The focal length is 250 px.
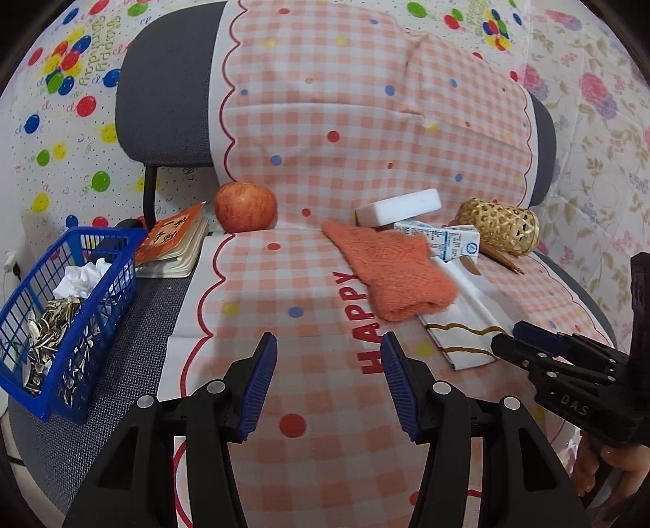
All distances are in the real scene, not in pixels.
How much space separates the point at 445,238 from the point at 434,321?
0.403 ft

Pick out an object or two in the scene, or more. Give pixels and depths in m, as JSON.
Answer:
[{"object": "checked cloth", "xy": [325, 284], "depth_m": 0.225}]

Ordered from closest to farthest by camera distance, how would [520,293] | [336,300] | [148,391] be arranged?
[148,391]
[336,300]
[520,293]

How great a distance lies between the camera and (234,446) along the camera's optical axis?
10.8 cm

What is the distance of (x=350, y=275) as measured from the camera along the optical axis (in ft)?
0.77

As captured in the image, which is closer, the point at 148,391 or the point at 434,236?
the point at 148,391

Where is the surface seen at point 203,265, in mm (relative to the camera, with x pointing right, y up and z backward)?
(-126, 12, -234)

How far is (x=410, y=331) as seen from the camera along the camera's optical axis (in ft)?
0.60

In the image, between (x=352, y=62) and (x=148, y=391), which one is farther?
(x=352, y=62)

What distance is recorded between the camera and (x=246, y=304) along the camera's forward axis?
0.20 meters

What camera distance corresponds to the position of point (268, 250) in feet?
0.88

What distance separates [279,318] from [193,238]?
135mm

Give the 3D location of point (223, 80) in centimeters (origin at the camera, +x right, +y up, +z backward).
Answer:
(-12.5, 23.7, -21.4)

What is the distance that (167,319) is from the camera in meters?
0.17

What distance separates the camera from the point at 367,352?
0.17 meters

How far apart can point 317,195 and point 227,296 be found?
192 mm

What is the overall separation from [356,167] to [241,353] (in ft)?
0.85

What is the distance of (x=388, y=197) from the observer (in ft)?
1.15
